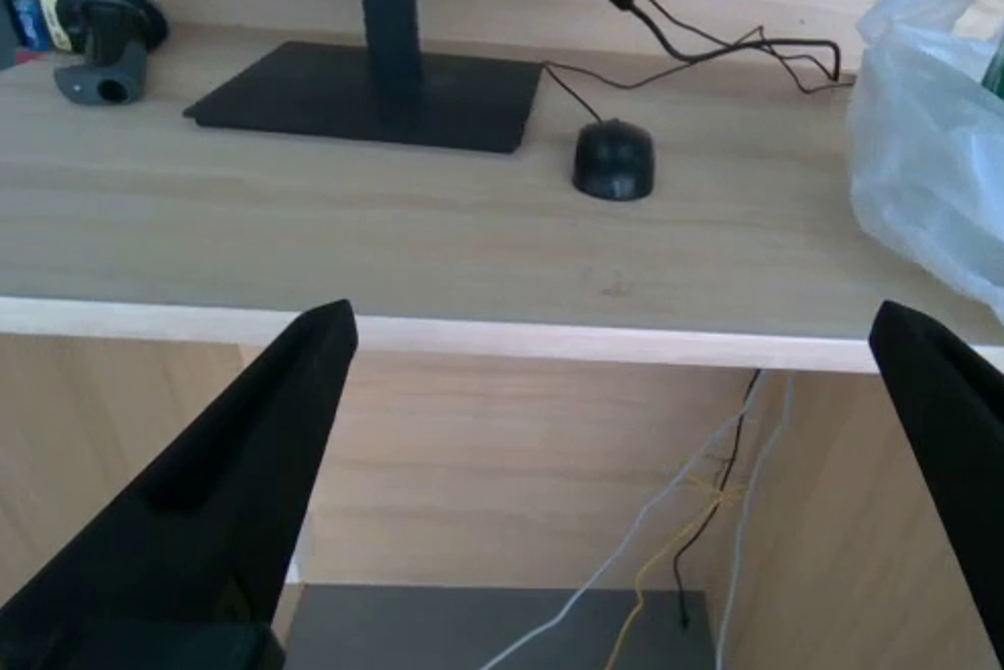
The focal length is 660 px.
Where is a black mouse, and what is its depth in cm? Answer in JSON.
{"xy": [614, 151], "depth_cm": 40.3}
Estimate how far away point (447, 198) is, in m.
0.39
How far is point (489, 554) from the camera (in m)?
1.12
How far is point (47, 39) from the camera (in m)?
0.53
